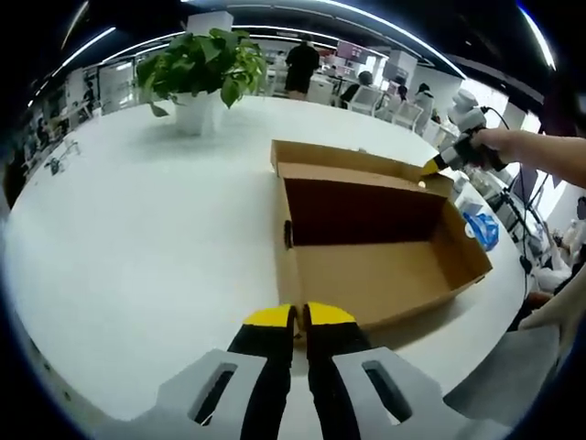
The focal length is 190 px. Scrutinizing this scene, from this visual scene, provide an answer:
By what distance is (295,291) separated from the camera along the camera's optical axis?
0.394 ft

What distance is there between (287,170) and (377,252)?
189 mm

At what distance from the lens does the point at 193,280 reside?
190 millimetres

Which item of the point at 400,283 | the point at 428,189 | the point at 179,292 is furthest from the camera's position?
the point at 428,189

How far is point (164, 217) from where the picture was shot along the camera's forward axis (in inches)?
9.44

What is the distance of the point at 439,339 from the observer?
17.7 cm

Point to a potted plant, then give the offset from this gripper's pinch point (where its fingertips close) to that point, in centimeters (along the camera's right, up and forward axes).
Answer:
(197, 68), offset (-21.6, 37.0, 15.0)

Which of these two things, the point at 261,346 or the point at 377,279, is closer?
the point at 261,346

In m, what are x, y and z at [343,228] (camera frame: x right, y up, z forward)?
(0.058, -0.014, 0.253)

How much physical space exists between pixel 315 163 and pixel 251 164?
0.13 metres

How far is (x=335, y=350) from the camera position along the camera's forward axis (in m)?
0.06

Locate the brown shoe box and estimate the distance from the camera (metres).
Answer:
[376,266], 0.238 metres

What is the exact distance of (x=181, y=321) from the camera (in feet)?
0.51

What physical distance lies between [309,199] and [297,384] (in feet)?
0.65

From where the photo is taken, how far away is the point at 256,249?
0.782ft

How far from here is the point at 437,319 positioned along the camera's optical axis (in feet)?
0.66

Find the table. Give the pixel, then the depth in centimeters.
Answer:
(137, 230), 21.2 centimeters

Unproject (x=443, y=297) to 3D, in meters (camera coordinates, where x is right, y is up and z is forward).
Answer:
(0.162, -0.089, 0.160)

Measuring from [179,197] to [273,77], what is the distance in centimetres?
304.4

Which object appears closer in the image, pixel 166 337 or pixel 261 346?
pixel 261 346
